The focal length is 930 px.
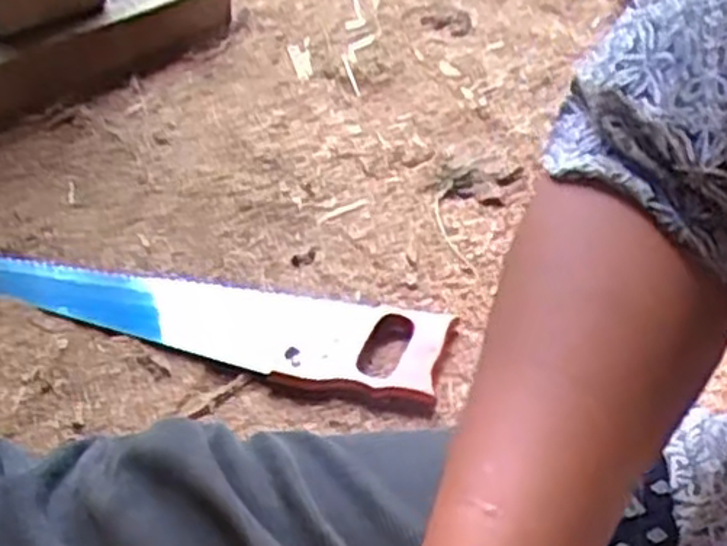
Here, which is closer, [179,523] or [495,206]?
[179,523]

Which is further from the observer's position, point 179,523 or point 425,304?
point 425,304

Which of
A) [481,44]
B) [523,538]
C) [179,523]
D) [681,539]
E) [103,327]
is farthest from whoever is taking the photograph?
[481,44]

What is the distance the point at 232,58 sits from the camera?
3.481 ft

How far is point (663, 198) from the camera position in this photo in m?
0.335

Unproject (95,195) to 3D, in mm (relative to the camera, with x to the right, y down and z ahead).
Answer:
(-261, -76, 894)

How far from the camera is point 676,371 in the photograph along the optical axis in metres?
0.338

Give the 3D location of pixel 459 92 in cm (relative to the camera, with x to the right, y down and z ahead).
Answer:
(10.8, -20.5, 106.1)

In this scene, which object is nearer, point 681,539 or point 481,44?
point 681,539

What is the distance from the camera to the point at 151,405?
74.2 centimetres

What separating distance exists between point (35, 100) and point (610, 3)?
2.604 ft

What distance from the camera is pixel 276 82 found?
103.7 centimetres

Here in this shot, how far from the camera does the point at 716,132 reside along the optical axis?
30.8 cm

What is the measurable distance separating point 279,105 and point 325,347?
35.1 cm

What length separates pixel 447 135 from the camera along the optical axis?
39.87 inches

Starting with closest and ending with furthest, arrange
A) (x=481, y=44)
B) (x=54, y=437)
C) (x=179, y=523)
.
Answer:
(x=179, y=523)
(x=54, y=437)
(x=481, y=44)

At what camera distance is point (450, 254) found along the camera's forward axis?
87.7 centimetres

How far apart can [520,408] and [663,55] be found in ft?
0.432

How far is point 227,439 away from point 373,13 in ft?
2.659

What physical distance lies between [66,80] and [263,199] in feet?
0.933

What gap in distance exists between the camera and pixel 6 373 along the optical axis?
738mm

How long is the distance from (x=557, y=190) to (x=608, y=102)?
0.037 metres

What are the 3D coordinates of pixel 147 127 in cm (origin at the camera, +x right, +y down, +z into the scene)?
(-22.9, -15.4, 97.4)
